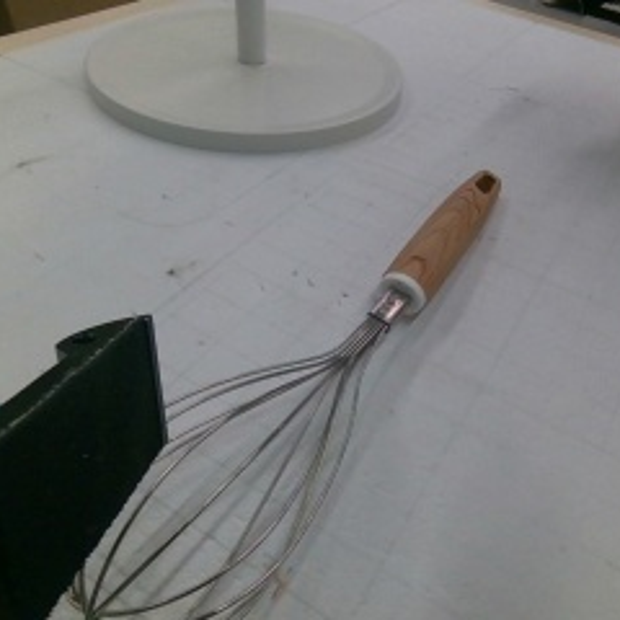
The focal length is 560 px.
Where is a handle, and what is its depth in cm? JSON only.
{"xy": [417, 272], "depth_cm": 22.6}
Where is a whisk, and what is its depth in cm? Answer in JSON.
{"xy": [197, 548], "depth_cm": 15.9}
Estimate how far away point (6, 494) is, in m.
0.058
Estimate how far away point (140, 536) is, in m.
0.160
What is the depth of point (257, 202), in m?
0.284
